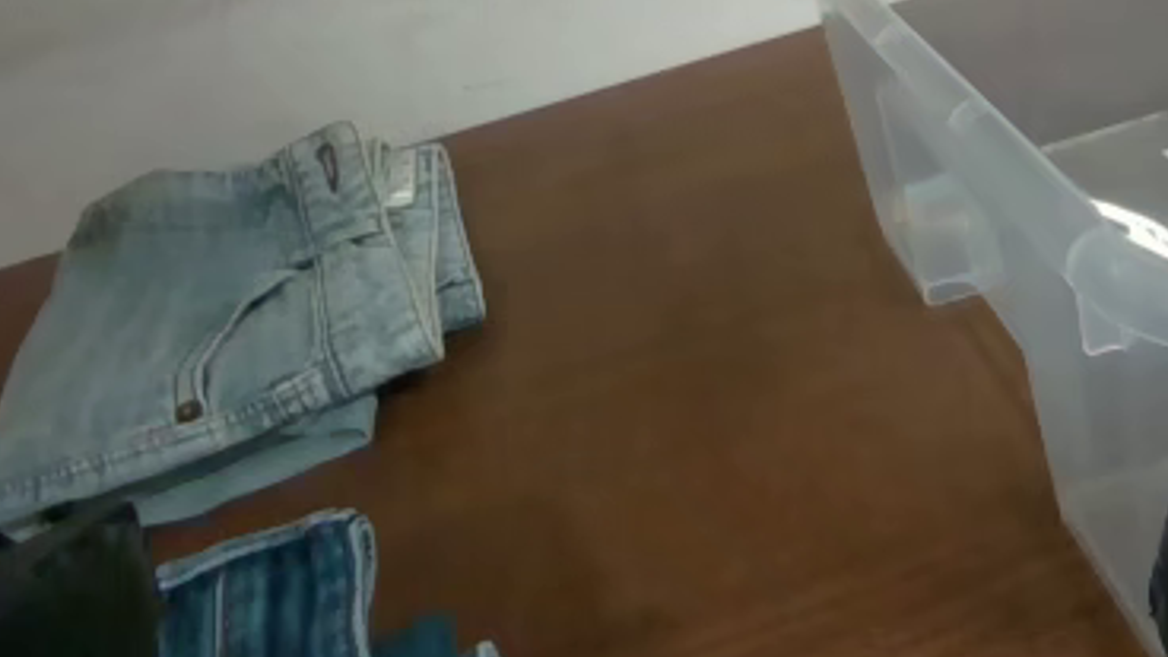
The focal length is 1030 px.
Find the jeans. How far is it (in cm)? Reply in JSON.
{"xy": [268, 284], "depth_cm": 47.1}
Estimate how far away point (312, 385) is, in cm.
38.5
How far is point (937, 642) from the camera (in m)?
0.269
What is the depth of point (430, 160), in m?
0.541
